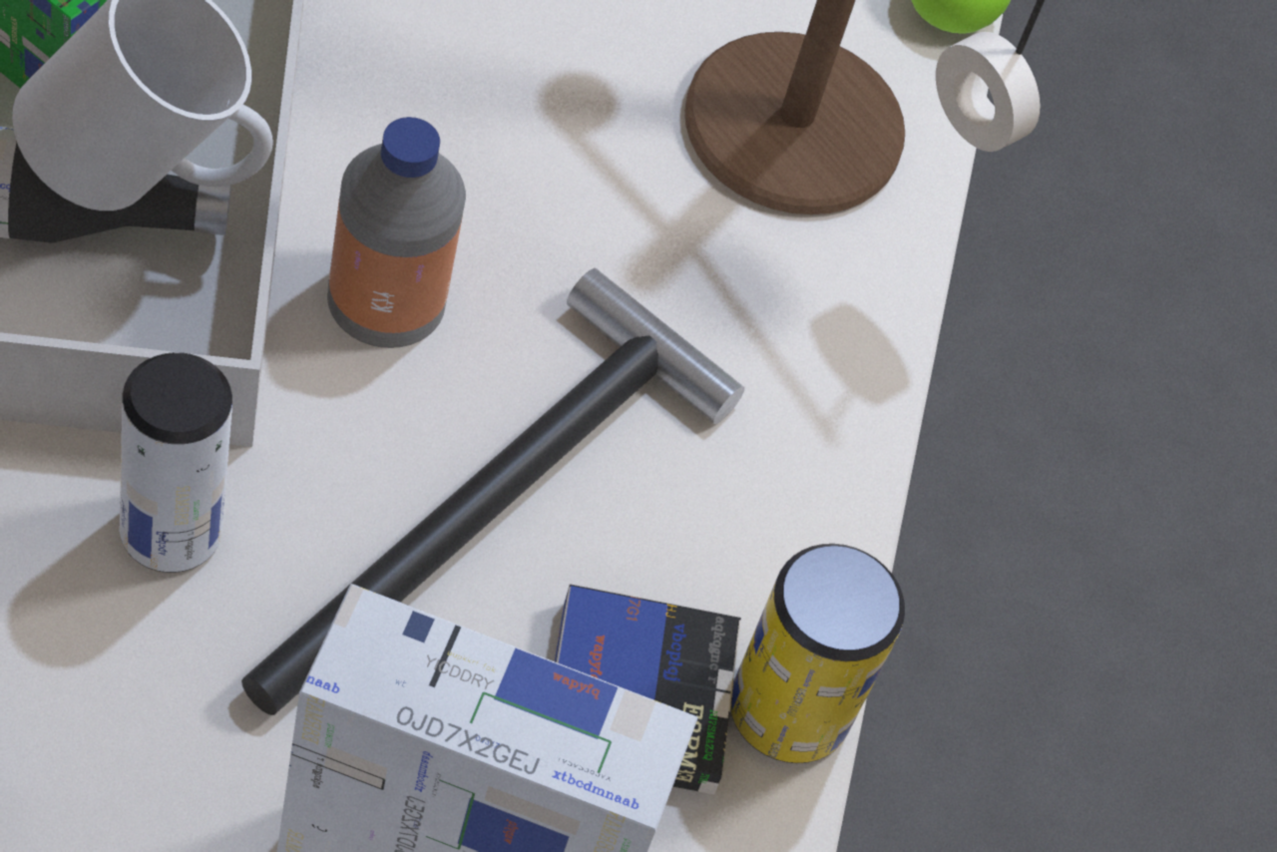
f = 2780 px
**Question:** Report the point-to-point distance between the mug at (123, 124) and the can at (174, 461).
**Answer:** 0.19 metres

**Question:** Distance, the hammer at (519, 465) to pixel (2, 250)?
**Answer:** 0.31 metres

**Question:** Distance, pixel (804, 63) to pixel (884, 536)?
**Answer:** 0.29 metres

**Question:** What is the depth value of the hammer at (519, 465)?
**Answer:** 1.49 metres

